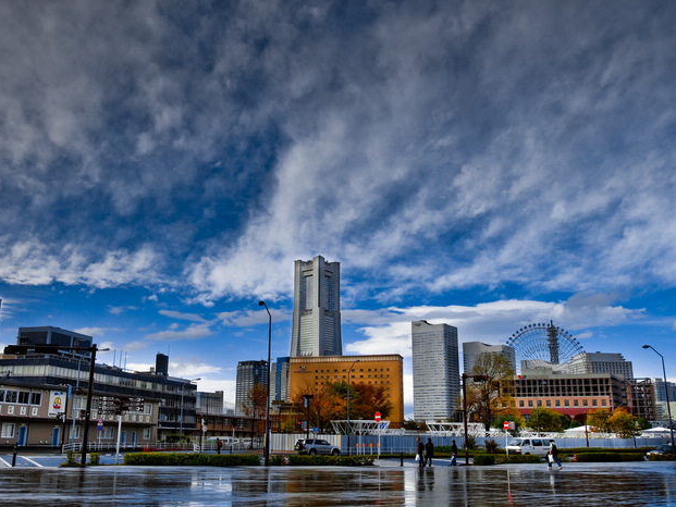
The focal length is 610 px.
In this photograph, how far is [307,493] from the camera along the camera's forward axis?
19.4 metres

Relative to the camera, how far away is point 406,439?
205ft

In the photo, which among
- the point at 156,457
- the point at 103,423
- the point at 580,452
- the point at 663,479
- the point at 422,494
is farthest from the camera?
the point at 103,423

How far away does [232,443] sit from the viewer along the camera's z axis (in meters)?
64.4

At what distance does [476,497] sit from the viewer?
1843cm

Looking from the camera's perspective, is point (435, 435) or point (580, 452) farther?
point (435, 435)

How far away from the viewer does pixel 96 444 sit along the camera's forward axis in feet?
212

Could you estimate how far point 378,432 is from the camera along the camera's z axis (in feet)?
227

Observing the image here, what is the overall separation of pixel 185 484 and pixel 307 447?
3151 cm

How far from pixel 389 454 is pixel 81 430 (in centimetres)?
3722

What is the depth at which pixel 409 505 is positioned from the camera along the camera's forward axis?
16.1m

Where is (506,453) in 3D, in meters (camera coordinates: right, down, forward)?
(14.80, 17.73, 54.76)

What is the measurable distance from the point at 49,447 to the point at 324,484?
164 feet

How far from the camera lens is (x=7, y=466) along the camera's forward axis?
3277 centimetres

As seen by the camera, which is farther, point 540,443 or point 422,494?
point 540,443

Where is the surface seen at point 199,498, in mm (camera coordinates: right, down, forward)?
(-3871, 6865, 16847)

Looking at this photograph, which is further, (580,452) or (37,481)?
(580,452)

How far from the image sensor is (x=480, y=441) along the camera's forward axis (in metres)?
70.5

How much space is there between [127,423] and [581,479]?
60764 millimetres

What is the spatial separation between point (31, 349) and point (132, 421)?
49.4m

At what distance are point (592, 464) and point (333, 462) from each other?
20886mm

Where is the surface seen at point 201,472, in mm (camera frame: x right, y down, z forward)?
(-7079, 11400, 31318)

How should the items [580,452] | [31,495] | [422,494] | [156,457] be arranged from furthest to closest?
[580,452], [156,457], [422,494], [31,495]
